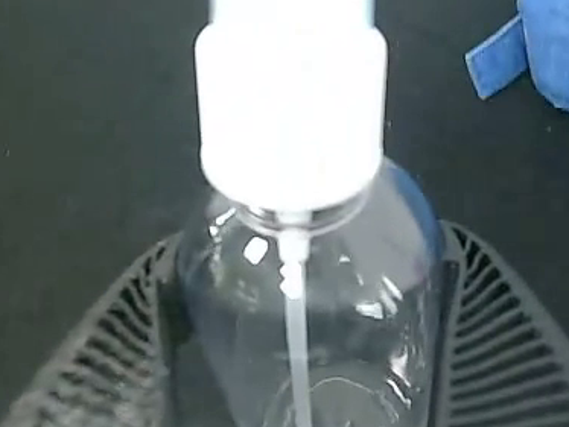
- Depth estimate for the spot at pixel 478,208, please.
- approx. 0.208m
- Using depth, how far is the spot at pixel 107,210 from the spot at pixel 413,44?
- approx. 0.127m
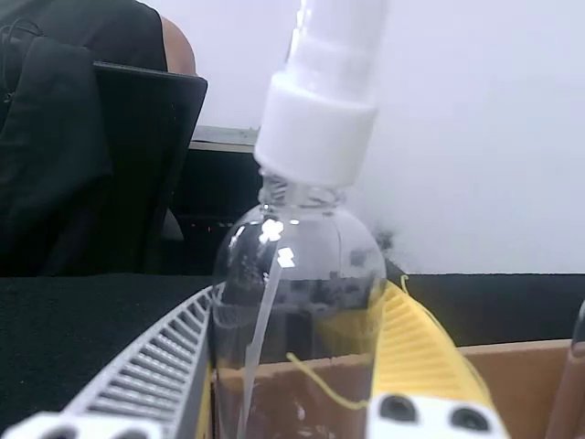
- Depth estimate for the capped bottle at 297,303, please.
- approx. 0.092m
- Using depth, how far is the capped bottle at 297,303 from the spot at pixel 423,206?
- approx. 1.018m
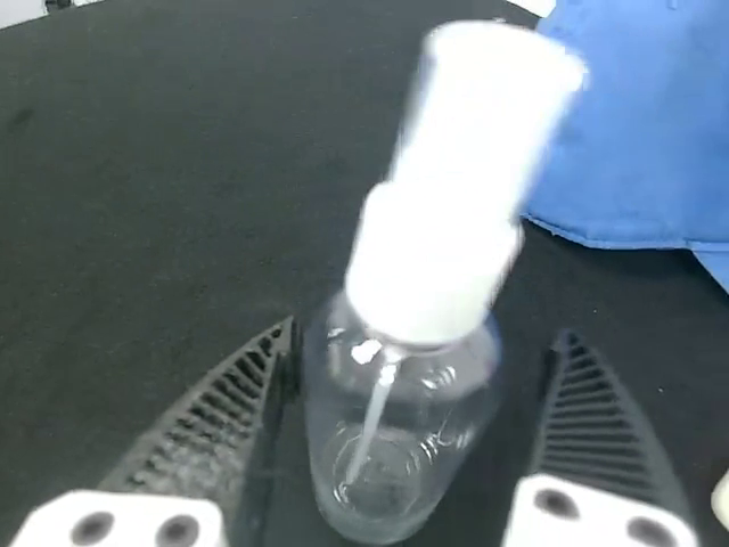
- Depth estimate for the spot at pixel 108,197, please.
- approx. 0.244m
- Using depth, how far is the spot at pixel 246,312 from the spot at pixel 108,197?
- approx. 0.098m
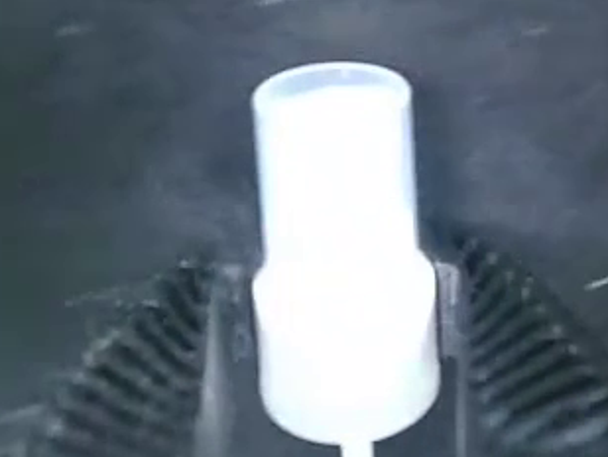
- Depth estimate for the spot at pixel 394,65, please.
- approx. 0.110m
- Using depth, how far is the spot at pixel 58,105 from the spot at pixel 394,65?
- approx. 0.044m
